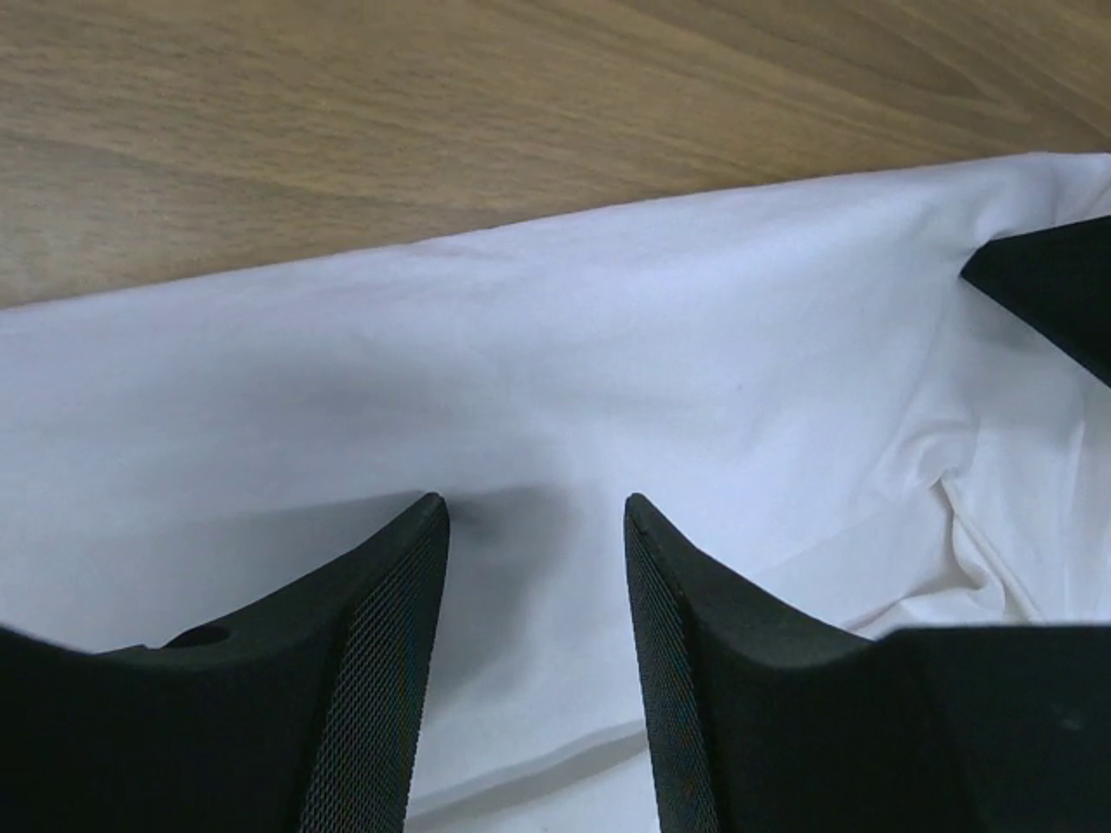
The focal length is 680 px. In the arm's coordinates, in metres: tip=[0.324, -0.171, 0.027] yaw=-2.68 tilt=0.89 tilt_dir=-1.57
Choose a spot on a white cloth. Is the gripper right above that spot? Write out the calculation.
White cloth: pixel (769, 360)
Going straight down, the gripper lands at: (509, 500)
Offset right in the image ≈ 0.076 m
Offset up in the image ≈ 0.031 m
Image right, in the arm's axes = (cos(yaw), sin(yaw)) = (cos(-2.68), sin(-2.68)) = (-0.895, -0.445)
Image up, in the arm's axes = (-sin(yaw), cos(yaw)) = (0.445, -0.895)
Move = offset right * image right + offset up * image up = 0.076 * (-0.895, -0.445) + 0.031 * (0.445, -0.895) = (-0.054, -0.062) m
Target = tip + move = (0.324, -0.171) + (-0.054, -0.062) = (0.270, -0.233) m
Distance to move = sqrt((-0.054)^2 + (-0.062)^2) = 0.082 m
Lined up (within 0.02 m)? 0.082 >= 0.02, so no
